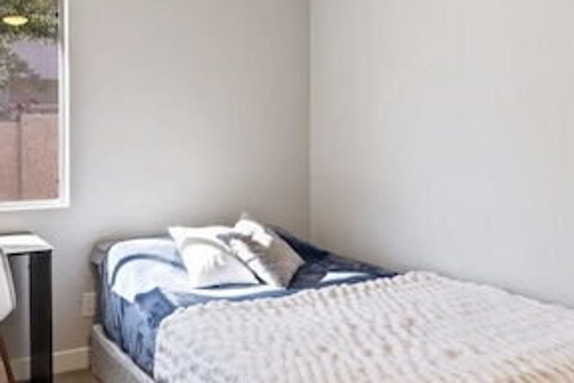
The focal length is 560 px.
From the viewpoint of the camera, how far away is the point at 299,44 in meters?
4.02

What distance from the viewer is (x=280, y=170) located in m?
3.99

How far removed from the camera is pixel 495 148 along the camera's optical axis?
10.1 ft

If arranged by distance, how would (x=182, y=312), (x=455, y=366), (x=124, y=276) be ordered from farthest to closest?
(x=124, y=276) → (x=182, y=312) → (x=455, y=366)

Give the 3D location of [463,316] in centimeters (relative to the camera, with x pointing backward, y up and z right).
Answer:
(-257, -50, 69)

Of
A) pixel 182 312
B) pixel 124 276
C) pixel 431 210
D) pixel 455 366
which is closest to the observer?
pixel 455 366

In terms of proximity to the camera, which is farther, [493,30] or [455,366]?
[493,30]

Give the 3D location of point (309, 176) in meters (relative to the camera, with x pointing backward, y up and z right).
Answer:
(-4.16, 0.12, 0.13)

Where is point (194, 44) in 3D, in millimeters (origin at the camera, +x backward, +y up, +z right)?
(-3489, 938, -598)

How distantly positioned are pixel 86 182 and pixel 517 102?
226cm

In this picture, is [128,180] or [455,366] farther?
[128,180]

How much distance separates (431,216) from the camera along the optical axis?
133 inches

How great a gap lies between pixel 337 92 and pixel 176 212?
1.36 metres

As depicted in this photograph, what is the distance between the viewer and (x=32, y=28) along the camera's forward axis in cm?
293

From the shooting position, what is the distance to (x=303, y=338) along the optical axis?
2.18 m

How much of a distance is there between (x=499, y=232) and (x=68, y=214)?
88.7 inches

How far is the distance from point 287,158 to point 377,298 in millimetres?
1500

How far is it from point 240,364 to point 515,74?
196 cm

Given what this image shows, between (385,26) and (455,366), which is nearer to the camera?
(455,366)

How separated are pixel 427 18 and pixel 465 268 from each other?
4.47 feet

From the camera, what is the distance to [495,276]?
3127mm

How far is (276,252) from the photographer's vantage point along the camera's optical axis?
3.11 m

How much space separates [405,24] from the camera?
11.2 feet
